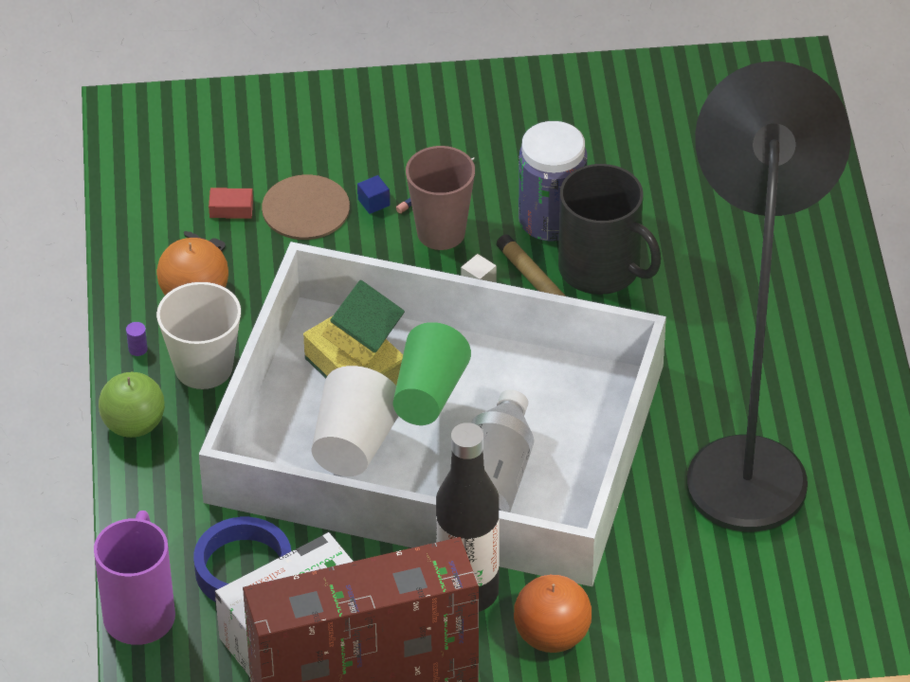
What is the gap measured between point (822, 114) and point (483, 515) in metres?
0.499

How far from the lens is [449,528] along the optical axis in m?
3.224

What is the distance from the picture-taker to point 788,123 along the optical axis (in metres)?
3.197

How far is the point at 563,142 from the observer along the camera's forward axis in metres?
3.580

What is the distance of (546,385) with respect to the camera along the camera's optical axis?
3506mm

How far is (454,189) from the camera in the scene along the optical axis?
3643mm

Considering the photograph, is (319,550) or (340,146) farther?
(340,146)

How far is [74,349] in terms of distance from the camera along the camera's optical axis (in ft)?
14.728

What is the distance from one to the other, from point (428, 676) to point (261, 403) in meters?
0.425

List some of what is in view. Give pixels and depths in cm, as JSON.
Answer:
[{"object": "block", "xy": [230, 203], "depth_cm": 366.4}, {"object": "cup", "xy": [440, 194], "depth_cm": 356.4}]

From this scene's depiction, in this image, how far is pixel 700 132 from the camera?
129.17 inches

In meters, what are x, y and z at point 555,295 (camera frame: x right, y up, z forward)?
(0.102, 0.047, 3.493)

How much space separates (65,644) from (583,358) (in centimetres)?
94.5

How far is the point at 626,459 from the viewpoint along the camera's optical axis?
3.391 m

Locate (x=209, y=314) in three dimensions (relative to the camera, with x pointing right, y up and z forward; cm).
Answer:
(-25.2, 2.8, 351.8)

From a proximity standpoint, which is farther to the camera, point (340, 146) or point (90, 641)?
point (90, 641)

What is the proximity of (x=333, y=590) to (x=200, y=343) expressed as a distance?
1.392 ft
